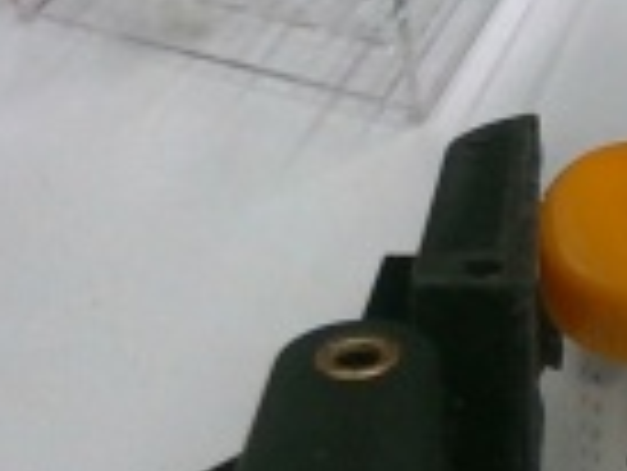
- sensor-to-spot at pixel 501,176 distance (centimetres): 9.0
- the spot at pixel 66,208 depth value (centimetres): 31.2
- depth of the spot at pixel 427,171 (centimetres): 29.8
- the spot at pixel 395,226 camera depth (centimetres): 28.7
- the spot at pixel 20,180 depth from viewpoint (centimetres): 32.3
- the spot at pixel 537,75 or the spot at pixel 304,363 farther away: spot at pixel 537,75
